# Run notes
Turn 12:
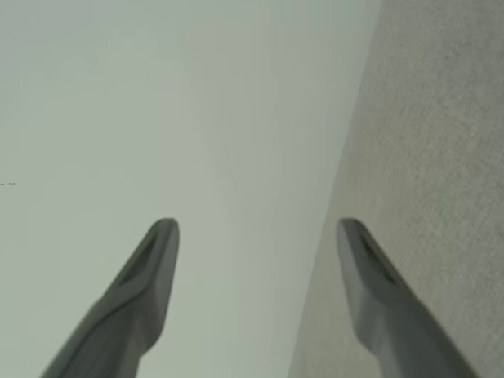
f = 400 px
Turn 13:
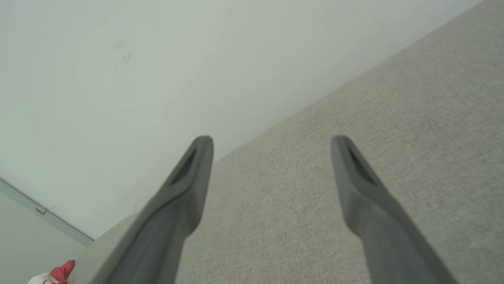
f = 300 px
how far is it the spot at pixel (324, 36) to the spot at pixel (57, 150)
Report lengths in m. 0.799 m.
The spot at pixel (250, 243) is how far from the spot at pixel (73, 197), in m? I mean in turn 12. 0.334 m.
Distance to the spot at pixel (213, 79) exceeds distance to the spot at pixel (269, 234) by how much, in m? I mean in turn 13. 0.372 m.
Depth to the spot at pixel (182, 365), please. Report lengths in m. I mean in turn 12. 0.946 m.
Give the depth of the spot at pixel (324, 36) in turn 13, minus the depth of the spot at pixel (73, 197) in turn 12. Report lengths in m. -0.121 m.
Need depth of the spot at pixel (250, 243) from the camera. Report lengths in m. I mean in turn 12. 0.766 m.
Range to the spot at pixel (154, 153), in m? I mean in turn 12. 0.671 m.
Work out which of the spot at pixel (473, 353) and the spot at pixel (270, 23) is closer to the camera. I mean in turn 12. The spot at pixel (473, 353).
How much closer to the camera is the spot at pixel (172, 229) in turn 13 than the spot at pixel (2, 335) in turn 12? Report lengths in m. 0.806 m.
